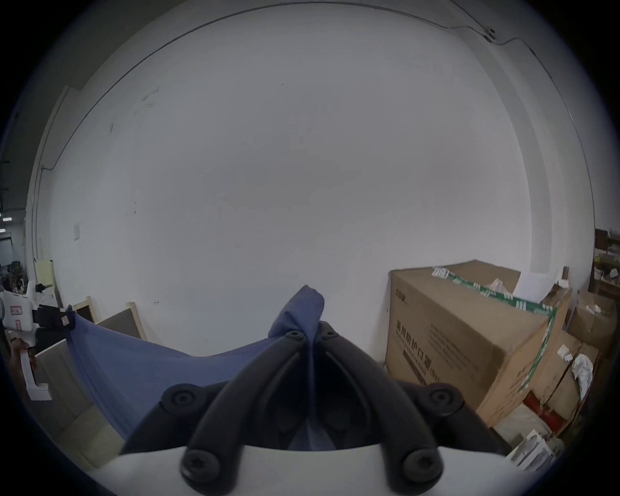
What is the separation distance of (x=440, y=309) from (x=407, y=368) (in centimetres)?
34.1

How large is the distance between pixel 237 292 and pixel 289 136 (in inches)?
29.03

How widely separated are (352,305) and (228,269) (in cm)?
58.0

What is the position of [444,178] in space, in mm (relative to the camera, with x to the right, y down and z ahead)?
(646, -337, 685)

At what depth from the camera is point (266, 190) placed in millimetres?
733

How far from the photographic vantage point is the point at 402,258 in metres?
0.75

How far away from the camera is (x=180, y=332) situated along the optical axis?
82.1 cm

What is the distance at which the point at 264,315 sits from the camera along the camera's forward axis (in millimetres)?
795

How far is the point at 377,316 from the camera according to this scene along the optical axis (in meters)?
0.79

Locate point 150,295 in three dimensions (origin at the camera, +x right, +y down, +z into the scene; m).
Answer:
(-0.953, 0.284, 0.806)

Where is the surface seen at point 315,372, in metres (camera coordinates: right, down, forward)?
(0.003, 0.068, 0.086)

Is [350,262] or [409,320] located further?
[350,262]

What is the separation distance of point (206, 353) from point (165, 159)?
1109 millimetres

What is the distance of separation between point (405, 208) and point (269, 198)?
1.924 ft

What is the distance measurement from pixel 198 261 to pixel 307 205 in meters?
0.58

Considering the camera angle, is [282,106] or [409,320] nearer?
[409,320]

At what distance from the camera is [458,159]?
66.4 centimetres

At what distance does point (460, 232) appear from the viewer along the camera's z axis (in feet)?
2.33

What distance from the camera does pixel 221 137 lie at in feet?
2.31

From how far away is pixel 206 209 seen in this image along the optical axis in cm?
74.8
